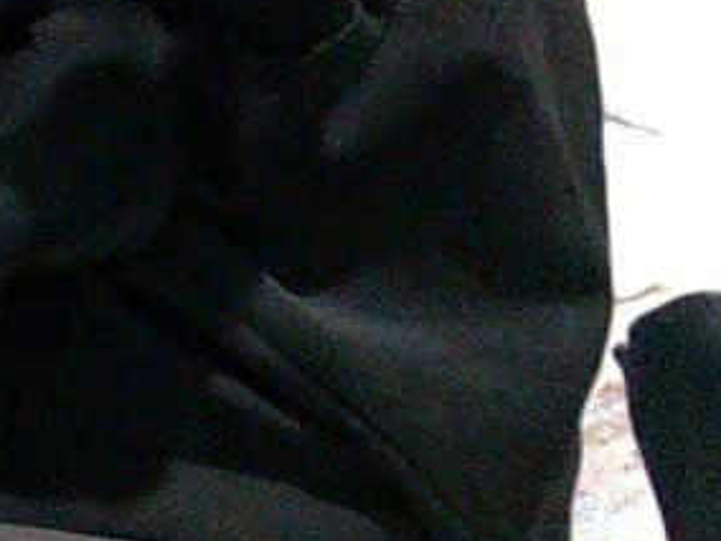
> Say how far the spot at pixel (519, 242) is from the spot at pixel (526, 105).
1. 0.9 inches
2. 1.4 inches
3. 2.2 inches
2
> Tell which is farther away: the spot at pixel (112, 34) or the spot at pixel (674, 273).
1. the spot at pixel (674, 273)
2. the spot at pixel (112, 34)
1
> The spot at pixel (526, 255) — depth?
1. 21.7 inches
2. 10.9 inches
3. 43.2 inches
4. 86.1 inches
2
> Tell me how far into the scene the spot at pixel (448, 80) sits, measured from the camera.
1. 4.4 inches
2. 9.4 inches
2
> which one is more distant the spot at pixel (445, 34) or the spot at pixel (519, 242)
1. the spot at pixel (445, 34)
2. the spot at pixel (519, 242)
2
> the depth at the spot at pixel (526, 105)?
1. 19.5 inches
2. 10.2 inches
2
